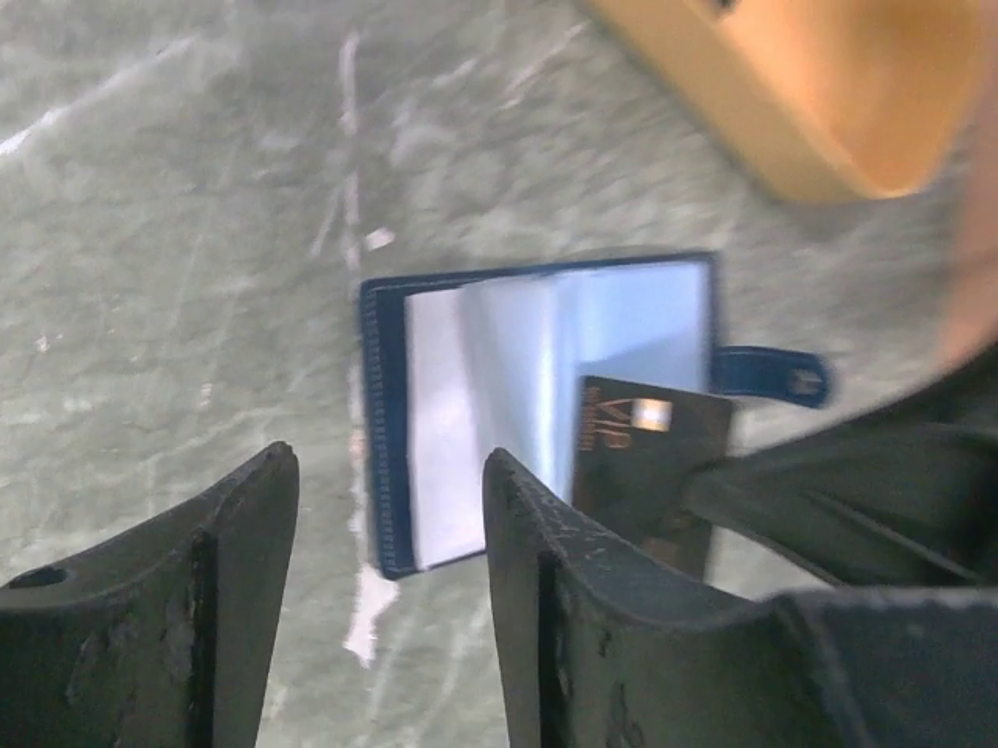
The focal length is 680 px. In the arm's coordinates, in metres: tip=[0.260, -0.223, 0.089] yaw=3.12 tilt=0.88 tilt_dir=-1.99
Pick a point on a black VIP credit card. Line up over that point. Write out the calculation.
Black VIP credit card: pixel (654, 429)
Where the gripper would land: (296, 410)
Error right in the picture ~ 0.119 m
Error up in the picture ~ -0.007 m
Picture right, in the arm's axes = (cos(yaw), sin(yaw)) = (cos(3.12), sin(3.12)) = (-1.000, 0.022)
Picture up, in the arm's axes = (-sin(yaw), cos(yaw)) = (-0.022, -1.000)
Move = error right * picture right + error up * picture up = 0.119 * (-1.000, 0.022) + (-0.007) * (-0.022, -1.000) = (-0.119, 0.010) m
Goal = tip + move = (0.260, -0.223) + (-0.119, 0.010) = (0.141, -0.213) m
Distance to move = sqrt((-0.119)**2 + 0.010**2) = 0.119 m
Lined up before moving (within 0.02 m)? 0.119 >= 0.02, so no
